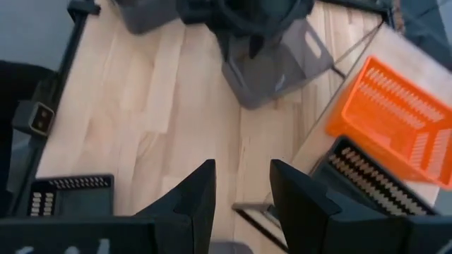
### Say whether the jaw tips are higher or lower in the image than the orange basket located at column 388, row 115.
In the image, the jaw tips appear lower than the orange basket located at column 388, row 115.

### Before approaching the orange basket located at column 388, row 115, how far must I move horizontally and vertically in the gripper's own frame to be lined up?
It's 24.6 centimeters to the right and 5.0 centimeters down in the gripper's frame.

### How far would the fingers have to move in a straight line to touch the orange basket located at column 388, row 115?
35.1 centimeters in a straight line.

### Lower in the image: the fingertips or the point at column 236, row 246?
The point at column 236, row 246 is lower in the image.

